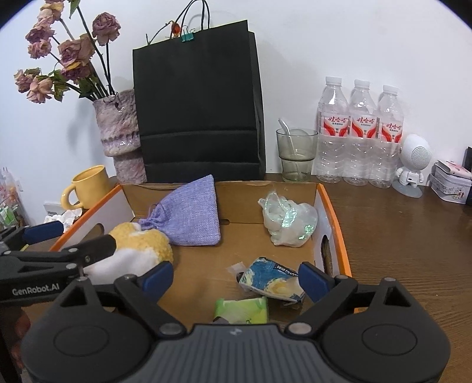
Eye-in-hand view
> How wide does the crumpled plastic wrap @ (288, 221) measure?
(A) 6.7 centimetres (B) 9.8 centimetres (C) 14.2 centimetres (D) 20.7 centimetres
A
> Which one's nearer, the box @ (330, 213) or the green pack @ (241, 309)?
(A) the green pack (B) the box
A
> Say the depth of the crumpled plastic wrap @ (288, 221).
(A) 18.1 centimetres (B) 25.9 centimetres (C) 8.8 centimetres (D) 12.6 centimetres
B
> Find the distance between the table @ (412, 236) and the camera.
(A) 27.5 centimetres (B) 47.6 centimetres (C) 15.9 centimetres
A
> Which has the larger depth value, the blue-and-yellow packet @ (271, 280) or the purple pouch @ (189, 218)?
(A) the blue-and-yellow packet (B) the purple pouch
B
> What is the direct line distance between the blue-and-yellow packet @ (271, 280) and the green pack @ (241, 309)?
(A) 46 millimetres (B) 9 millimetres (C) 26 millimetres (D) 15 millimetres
A
